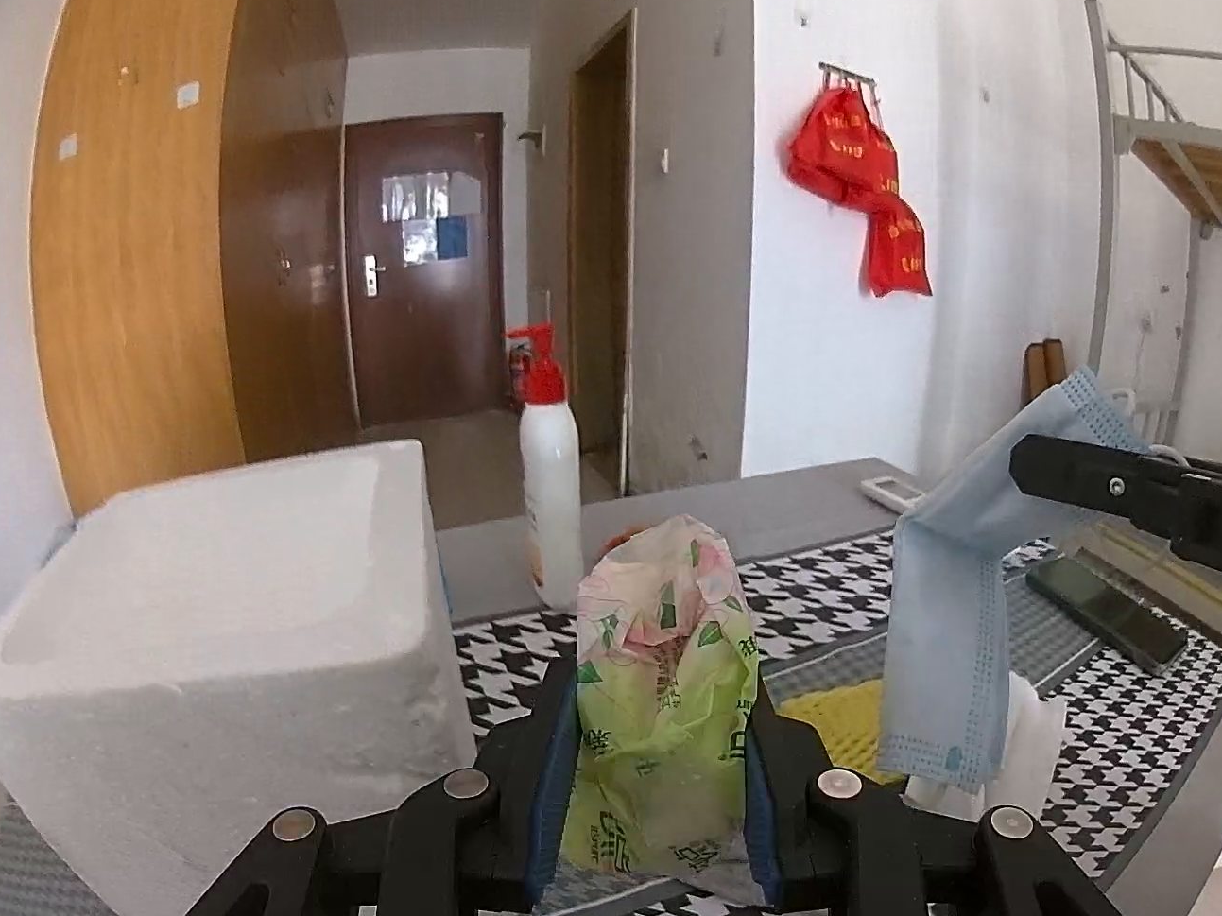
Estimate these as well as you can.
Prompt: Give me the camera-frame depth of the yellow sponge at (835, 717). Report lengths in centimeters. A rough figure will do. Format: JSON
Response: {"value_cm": 30}

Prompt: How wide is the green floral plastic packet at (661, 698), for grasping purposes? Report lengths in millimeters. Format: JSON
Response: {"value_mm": 34}

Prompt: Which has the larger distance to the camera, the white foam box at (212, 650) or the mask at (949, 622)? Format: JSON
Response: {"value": "mask"}

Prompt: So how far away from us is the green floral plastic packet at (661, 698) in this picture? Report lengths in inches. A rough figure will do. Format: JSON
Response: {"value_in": 4}

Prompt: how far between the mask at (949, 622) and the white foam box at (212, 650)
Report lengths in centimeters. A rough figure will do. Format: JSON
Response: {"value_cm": 22}

